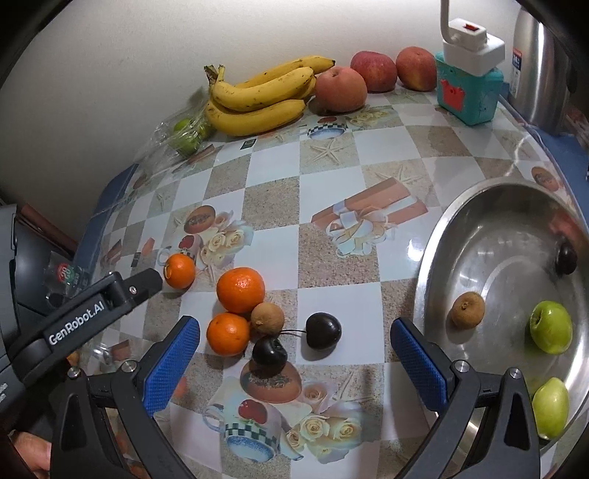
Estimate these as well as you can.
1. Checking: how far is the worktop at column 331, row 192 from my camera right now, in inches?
8.3
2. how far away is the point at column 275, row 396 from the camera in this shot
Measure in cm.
15.1
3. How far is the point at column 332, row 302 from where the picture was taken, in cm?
16.9
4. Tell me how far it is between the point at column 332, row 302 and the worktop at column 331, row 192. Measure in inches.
4.2
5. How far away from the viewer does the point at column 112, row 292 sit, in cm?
7.7
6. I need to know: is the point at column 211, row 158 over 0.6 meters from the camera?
no
